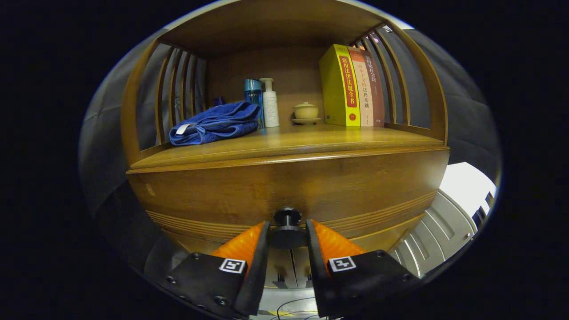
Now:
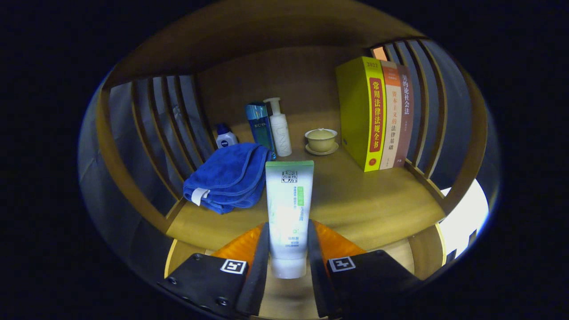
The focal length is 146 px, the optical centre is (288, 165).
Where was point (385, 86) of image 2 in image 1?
[351, 61]
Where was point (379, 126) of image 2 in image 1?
[351, 86]
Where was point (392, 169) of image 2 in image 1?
[373, 126]
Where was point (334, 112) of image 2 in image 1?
[318, 94]
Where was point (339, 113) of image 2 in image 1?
[322, 93]
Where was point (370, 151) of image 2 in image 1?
[347, 106]
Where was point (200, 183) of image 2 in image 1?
[190, 121]
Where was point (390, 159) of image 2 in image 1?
[369, 117]
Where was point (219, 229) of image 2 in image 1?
[194, 150]
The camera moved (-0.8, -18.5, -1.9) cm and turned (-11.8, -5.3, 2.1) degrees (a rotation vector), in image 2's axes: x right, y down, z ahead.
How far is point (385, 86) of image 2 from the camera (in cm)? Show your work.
Same point in image 1: (351, 61)
Lens distortion: too large to triangulate
Depth ≈ 17.9 cm
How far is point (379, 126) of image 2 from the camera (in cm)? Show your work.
Same point in image 1: (351, 86)
Lens distortion: too large to triangulate
Depth ≈ 22.7 cm
